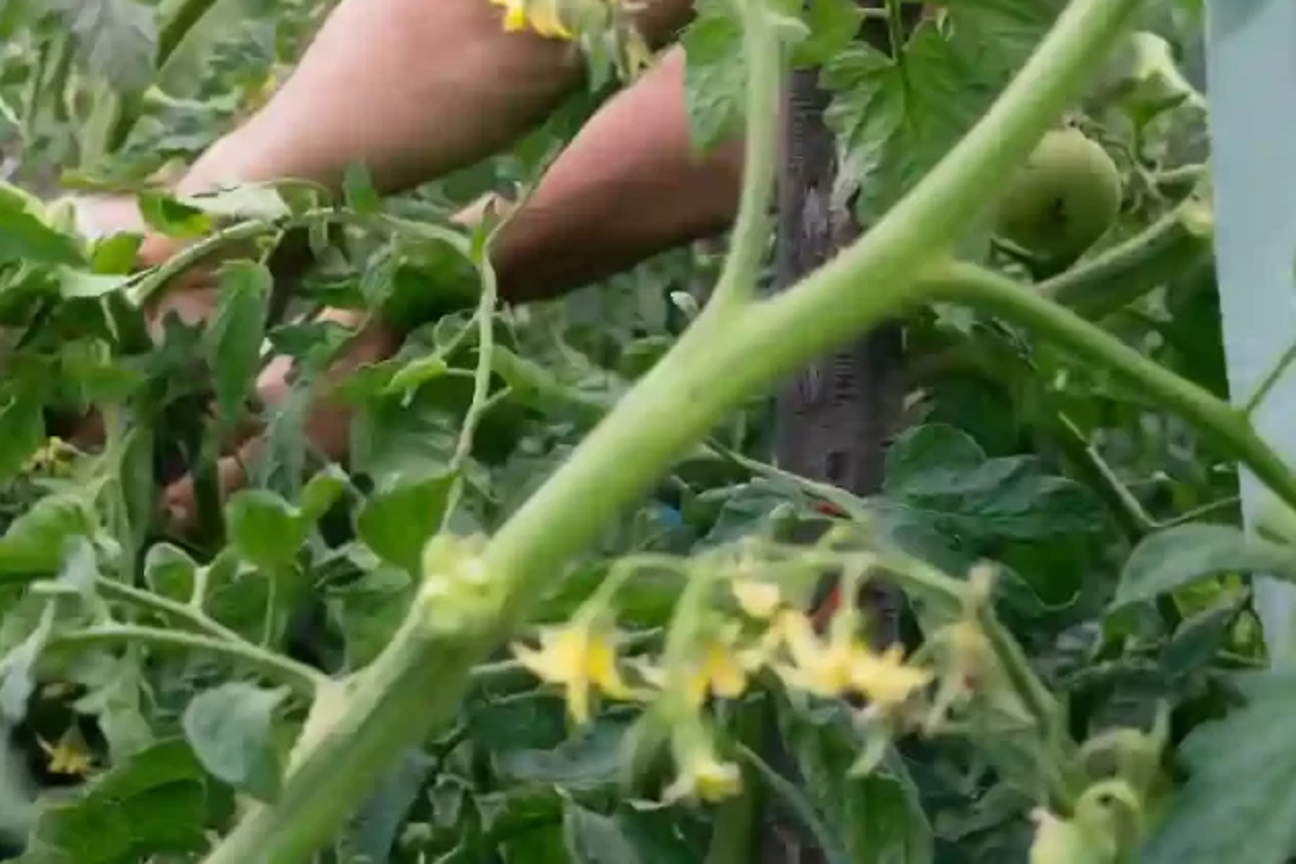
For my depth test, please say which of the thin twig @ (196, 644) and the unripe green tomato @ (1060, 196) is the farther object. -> unripe green tomato
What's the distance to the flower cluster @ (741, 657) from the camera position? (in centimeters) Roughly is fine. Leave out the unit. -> 73
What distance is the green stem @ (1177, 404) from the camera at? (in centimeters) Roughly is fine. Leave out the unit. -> 78
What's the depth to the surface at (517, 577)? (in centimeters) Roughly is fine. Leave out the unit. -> 67
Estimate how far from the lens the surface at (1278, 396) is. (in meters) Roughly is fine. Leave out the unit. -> 1.01
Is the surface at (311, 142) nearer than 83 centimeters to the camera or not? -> no
